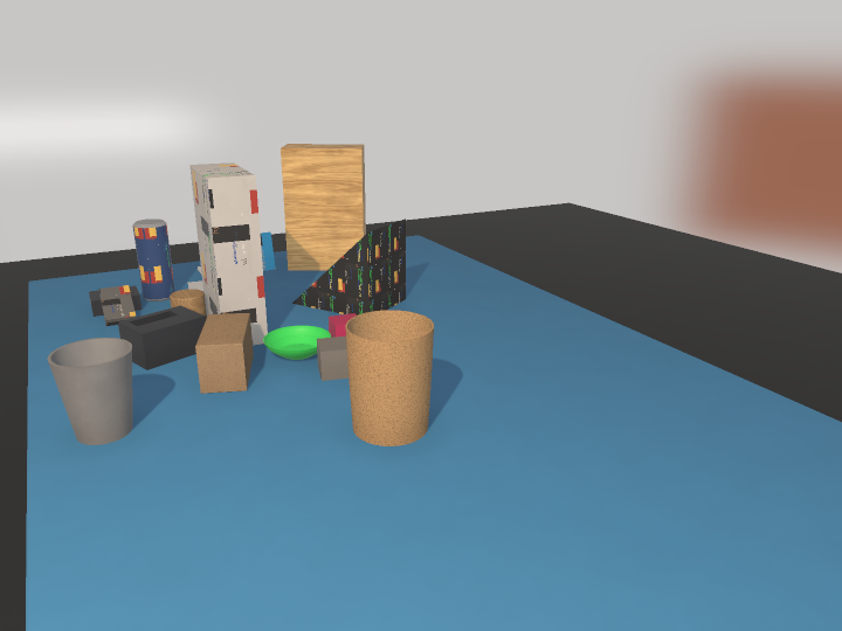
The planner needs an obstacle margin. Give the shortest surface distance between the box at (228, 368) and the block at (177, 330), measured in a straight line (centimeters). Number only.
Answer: 2.8
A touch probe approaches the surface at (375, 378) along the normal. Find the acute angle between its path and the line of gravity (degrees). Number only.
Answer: 88
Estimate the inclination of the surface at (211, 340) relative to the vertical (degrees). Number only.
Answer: 88
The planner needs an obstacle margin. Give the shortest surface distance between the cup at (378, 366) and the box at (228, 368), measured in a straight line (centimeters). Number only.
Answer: 15.6
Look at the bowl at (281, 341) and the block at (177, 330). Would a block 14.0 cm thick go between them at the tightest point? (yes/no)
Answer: no
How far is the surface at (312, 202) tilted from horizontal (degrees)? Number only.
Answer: 90
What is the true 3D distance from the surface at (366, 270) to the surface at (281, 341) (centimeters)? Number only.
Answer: 18.1
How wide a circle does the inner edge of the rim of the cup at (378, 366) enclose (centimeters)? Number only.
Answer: 9.1
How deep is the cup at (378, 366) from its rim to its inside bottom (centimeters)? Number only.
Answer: 12.1
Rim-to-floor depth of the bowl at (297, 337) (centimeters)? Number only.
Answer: 2.1
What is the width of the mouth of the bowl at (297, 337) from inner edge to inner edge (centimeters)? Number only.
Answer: 9.1
